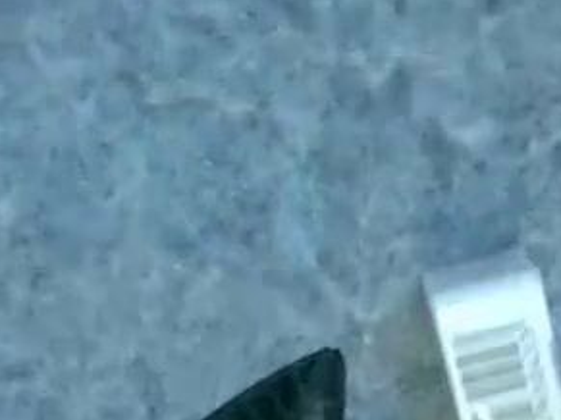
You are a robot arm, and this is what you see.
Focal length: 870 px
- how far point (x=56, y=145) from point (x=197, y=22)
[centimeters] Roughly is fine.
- roughly 3 cm
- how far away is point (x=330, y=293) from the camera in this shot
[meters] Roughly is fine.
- 0.13 m.
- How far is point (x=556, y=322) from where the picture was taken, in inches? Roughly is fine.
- Its depth is about 5 in.
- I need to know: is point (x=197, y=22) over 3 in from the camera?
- Yes
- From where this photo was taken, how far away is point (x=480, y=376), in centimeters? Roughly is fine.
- Roughly 12 cm from the viewpoint.
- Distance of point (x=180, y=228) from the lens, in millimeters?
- About 133 mm from the camera.
